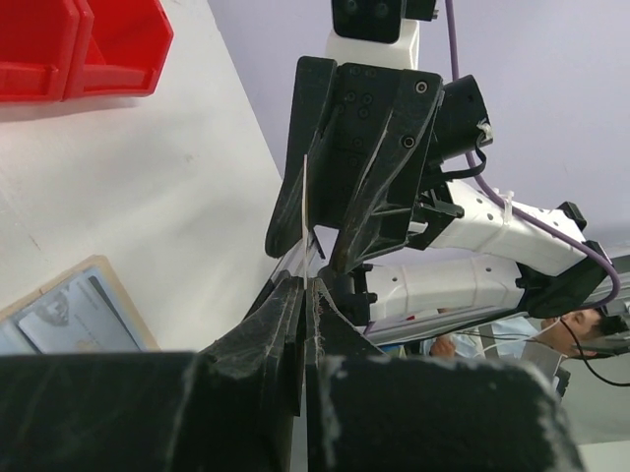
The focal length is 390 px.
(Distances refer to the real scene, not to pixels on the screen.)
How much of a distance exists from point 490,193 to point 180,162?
0.346 metres

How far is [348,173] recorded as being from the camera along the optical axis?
220mm

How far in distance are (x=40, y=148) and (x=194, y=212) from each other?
178 millimetres

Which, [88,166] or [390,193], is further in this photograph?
[88,166]

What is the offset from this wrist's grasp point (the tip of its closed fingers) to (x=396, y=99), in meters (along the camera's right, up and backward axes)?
(0.046, 0.091, -0.056)

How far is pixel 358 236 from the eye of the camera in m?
0.185

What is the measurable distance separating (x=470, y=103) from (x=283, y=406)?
26.7 cm

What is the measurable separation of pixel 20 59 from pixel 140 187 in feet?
0.453

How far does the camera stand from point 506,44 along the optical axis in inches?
25.42

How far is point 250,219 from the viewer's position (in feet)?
1.899

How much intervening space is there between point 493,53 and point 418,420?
76.5cm

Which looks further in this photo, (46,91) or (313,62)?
(46,91)

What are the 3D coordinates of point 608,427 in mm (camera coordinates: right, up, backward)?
(1576, -1021, -2074)

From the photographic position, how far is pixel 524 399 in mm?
31

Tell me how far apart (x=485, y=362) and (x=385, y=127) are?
18.4 centimetres

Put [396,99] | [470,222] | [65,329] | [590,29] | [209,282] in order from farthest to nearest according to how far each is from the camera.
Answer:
[590,29] → [209,282] → [470,222] → [65,329] → [396,99]

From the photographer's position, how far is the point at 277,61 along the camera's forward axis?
27.74 inches

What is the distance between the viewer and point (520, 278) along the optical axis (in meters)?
0.470

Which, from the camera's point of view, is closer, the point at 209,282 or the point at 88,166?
the point at 88,166

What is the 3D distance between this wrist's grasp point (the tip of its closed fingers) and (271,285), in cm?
44.0

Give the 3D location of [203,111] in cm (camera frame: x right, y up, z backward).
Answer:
(-16.1, 17.8, -53.3)

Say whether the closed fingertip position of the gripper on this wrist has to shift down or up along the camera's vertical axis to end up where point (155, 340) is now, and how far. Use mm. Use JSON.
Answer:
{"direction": "down", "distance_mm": 72}

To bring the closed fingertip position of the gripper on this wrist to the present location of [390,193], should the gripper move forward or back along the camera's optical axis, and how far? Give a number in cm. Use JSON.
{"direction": "forward", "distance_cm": 7.1}

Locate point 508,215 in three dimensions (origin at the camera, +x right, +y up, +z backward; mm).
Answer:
(191, 24, -387)

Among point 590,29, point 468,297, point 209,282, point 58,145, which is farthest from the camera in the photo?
point 590,29

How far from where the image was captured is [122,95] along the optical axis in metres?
0.351

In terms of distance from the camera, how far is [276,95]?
729 millimetres
